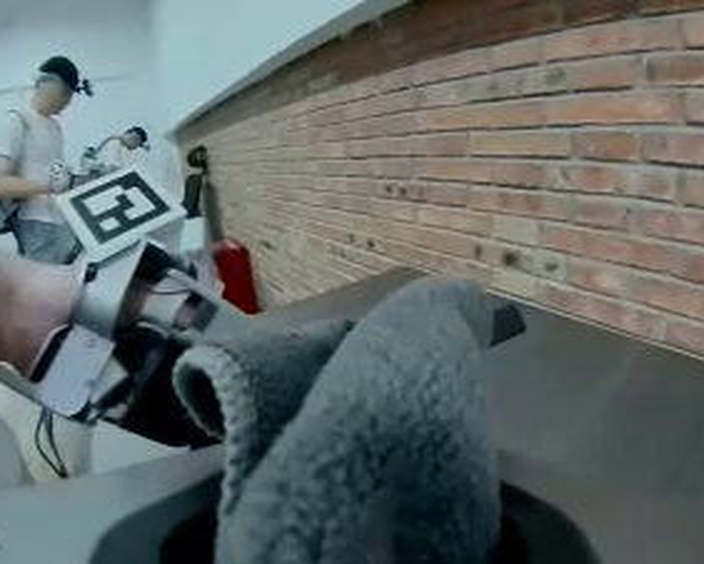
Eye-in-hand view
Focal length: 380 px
Q: Along the viewing direction, how far away is the cloth @ [345, 497]?
Options: 0.061 m | 0.108 m
A: 0.061 m
Q: Measure the straight-line distance from pixel [310, 58] to the cloth @ [345, 497].
Options: 1.422 m | 2.057 m
A: 1.422 m
Q: Of the two, pixel [662, 173] and pixel [86, 520], which one is farther back?
Options: pixel [662, 173] | pixel [86, 520]
A: pixel [662, 173]
Q: What's the depth of pixel [650, 153] in this frame?
Options: 0.942 m | 0.481 m
A: 0.481 m
